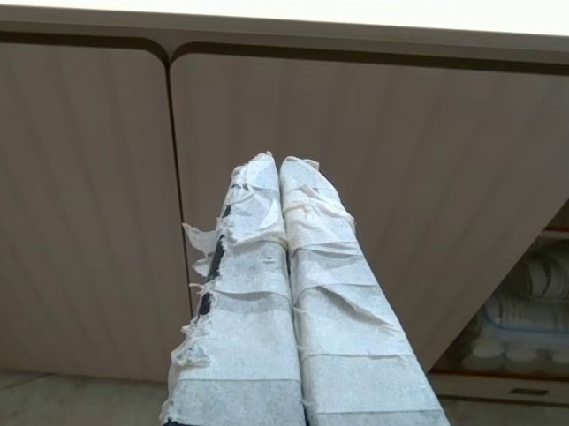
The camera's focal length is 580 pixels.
Looking at this photo, what's the depth of the spot at 390,44? Use centimetres. 49.8
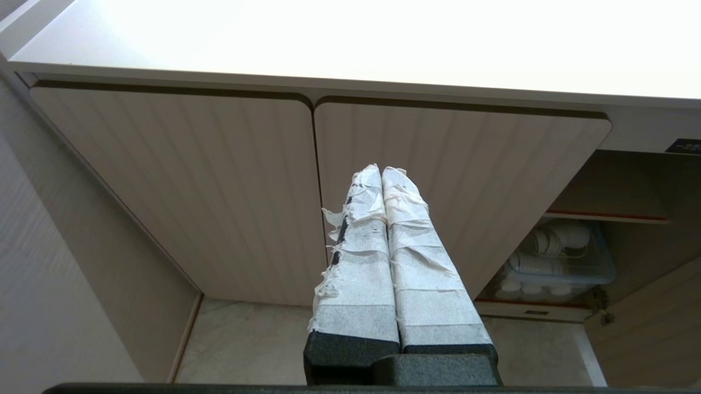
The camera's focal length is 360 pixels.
Looking at this photo, what's the depth of the spot at 622,335? Use centimetres. 101.2
